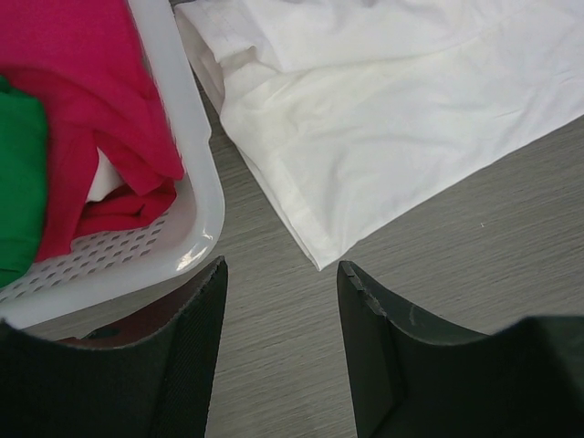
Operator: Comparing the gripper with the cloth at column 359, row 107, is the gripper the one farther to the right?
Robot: No
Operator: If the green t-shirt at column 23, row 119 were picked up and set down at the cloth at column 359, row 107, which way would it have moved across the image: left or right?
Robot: right
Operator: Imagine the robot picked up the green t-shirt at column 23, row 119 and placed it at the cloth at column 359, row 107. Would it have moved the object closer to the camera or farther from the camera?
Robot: farther
